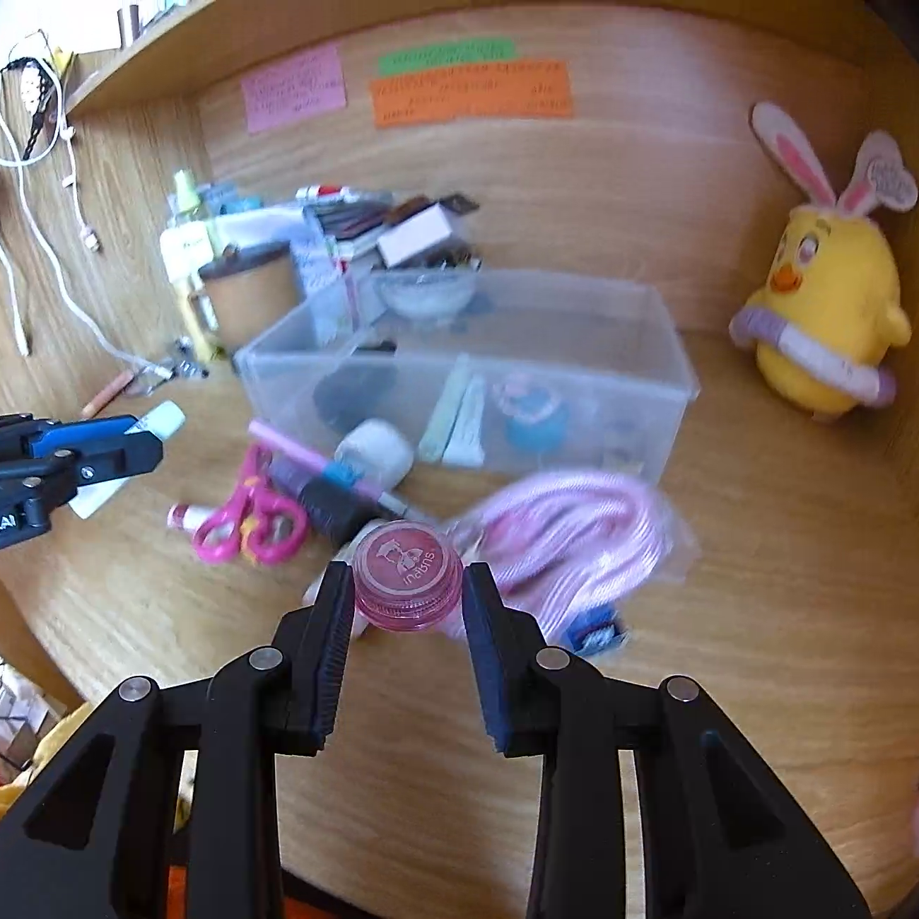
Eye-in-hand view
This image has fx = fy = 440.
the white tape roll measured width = 1.5 inches
